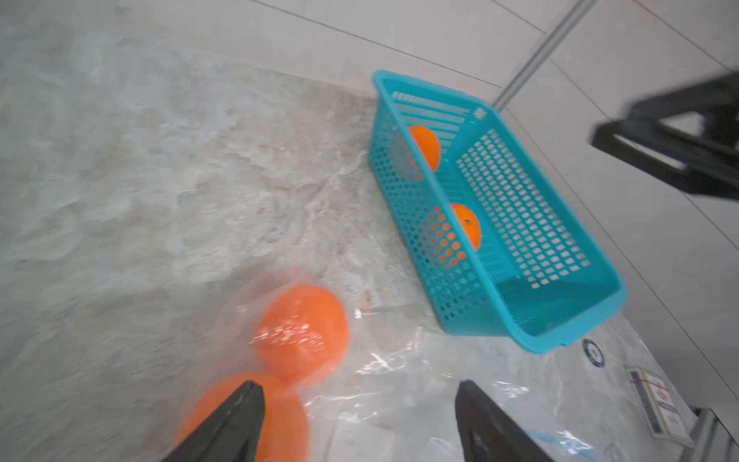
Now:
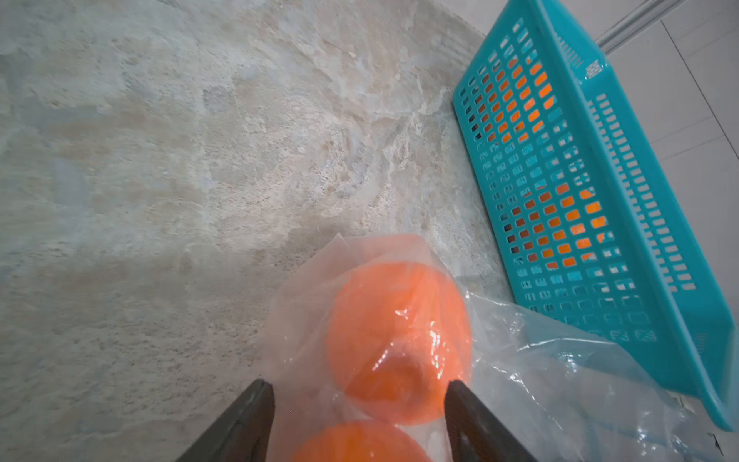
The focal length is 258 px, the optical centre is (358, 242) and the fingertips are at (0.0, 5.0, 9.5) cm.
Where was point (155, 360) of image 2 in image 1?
[147, 346]
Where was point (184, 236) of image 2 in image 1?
[164, 279]
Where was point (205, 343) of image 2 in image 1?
[176, 337]
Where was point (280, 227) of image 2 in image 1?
[225, 266]
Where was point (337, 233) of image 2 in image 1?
[266, 265]
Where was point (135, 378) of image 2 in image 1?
[135, 356]
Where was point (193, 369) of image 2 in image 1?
[168, 351]
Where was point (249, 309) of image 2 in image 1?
[204, 316]
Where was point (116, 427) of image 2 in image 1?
[125, 381]
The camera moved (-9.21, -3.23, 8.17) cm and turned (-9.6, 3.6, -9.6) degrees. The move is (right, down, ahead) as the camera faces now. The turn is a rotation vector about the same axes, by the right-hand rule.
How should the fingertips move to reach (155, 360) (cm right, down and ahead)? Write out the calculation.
Match in image 1: (147, 346)
Lens distortion: small
Without the rotation = (147, 346) rotated by (9.6, -3.6, 9.6) degrees = (117, 265)
Shift in y = 265 − 360 = -95 px
Pixels from centre = 265 − 242 = 23 px
Depth = (focal length × move down − pixels from centre × move ahead) ÷ shift = (258 × (-3.23) − 23 × 8.17) ÷ (-95) = (-833.34 − 187.91) ÷ (-95) = -1021.25 ÷ (-95) = 10.8 cm
Right of the camera ≈ -8.5 cm
Down from the camera ≈ 4.6 cm
Offset = (right, down, depth) − fingertips = (-8.5, 4.6, 10.8) − (0.0, 5.0, 9.5) = (-8.5, -0.4, 1.3) cm
Between the fingers? no
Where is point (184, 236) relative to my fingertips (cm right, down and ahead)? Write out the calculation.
Match in image 1: (164, 279)
Lens distortion: small
Without the rotation = (164, 279) rotated by (9.6, -3.6, 9.6) degrees = (137, 201)
Shift in x = 137 − 184 = -47 px
Pixels from centre = 137 − 358 = -221 px
Depth = (focal length × move right − pixels from centre × move ahead) ÷ shift = (258 × (-9.21) − (-221) × 8.17) ÷ (-47) = (-2376.18 − (-1805.57)) ÷ (-47) = -570.61 ÷ (-47) = 12.1 cm
Right of the camera = (x − centre x) × depth ÷ focal length = (184 − 358) × 12.1 ÷ 258 = -8.2 cm
Down from the camera = (y − centre y) × depth ÷ focal length = (236 − 242) × 12.1 ÷ 258 = -0.3 cm
Offset = (right, down, depth) − fingertips = (-8.2, -0.3, 12.1) − (0.0, 5.0, 9.5) = (-8.2, -5.3, 2.6) cm
Between the fingers? no
